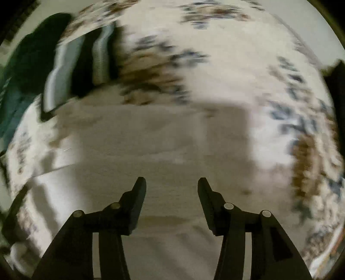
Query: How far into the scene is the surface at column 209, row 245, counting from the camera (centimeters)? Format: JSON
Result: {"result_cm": 13.6}
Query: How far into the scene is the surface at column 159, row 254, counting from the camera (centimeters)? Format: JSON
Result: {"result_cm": 14.3}
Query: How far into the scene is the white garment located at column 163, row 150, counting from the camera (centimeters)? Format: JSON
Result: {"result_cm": 16.4}
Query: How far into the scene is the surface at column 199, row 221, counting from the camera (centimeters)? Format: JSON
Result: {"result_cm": 14.5}
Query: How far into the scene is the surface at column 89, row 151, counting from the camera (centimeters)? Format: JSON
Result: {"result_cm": 18.3}
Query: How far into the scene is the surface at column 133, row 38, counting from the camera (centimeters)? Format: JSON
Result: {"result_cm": 20.4}
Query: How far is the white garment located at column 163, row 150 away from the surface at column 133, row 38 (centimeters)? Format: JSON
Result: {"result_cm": 24.3}
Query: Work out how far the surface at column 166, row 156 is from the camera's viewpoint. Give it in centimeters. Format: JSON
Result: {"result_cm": 16.3}
